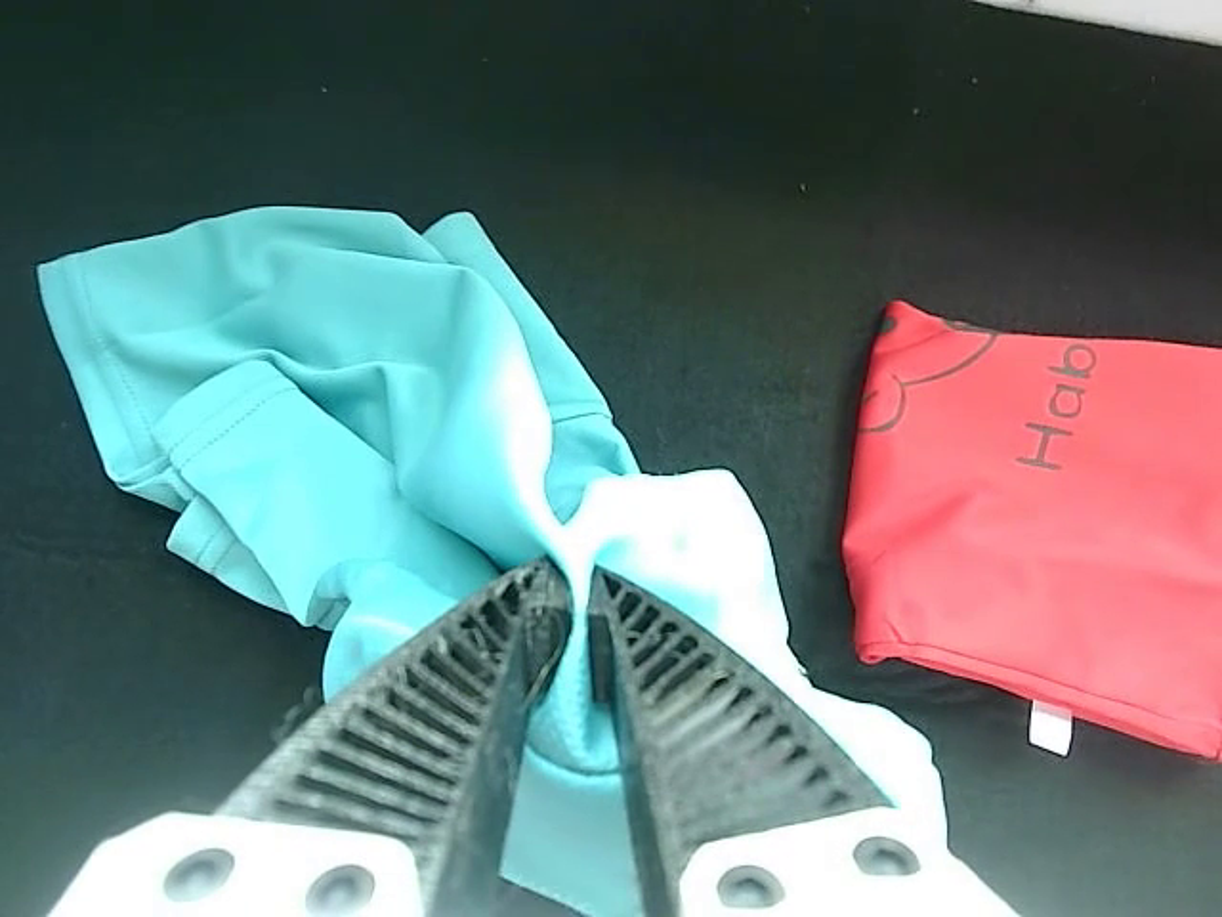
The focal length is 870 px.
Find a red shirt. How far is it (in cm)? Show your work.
Location: (1039, 526)
Endpoints: (1028, 737), (1043, 338)
Apparent size = √((1043 − 1028)² + (737 − 338)²) = 399 px
Physical size ≈ 14.5 cm
Depth = focal length × physical size / apparent size = 870 × 14.5 / 399 = 31.6 cm
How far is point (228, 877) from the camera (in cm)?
7.4
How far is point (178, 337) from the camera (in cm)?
30.0
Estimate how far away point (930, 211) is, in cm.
35.6
